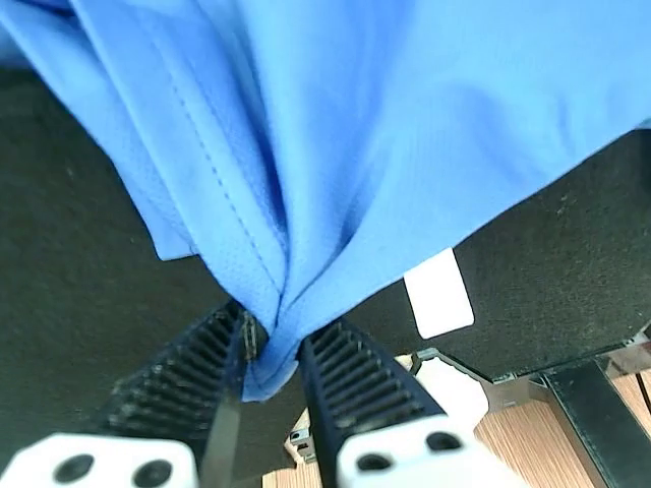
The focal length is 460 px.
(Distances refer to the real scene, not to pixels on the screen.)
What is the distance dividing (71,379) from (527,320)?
0.855ft

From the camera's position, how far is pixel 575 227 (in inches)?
9.47

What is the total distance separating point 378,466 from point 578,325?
258mm

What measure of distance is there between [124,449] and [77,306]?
17.2 centimetres

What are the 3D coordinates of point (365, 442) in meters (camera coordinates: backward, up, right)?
(-0.078, -0.035, 0.009)

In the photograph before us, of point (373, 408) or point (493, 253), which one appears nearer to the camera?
point (373, 408)

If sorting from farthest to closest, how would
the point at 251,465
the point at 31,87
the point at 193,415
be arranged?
the point at 251,465
the point at 31,87
the point at 193,415

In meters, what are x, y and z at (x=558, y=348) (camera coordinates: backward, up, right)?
(-0.295, -0.070, 0.155)

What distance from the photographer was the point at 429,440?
0.262ft

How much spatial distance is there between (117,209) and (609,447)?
12.48 inches

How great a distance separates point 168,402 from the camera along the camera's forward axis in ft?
0.29

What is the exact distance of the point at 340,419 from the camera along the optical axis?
87 mm

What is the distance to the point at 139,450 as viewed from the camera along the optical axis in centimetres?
7.3

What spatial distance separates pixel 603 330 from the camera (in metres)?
0.29

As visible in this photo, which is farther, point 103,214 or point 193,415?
point 103,214

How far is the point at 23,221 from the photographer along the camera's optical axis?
0.646 ft

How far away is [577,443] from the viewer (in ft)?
0.98
